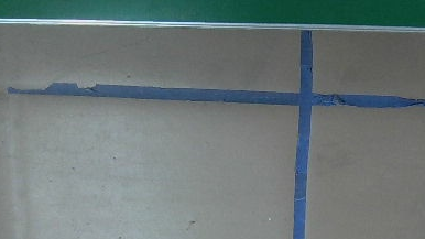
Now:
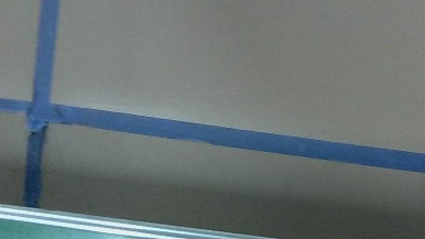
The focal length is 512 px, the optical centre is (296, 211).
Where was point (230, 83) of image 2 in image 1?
out of view
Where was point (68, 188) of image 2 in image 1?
out of view
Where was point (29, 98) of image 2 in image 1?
out of view
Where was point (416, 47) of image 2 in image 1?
out of view
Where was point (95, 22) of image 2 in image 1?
out of view
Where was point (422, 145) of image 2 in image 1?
out of view
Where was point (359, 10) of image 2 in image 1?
out of view
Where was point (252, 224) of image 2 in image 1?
out of view
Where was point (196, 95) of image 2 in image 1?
out of view
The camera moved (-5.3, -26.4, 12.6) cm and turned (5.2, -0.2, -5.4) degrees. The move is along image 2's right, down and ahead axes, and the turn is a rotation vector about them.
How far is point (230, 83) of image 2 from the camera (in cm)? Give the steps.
Same point in image 1: out of view, so can't triangulate
Depth by eye ≈ 27.0 cm
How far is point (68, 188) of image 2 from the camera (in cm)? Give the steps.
Same point in image 1: out of view, so can't triangulate
Depth by eye ≈ 28.2 cm
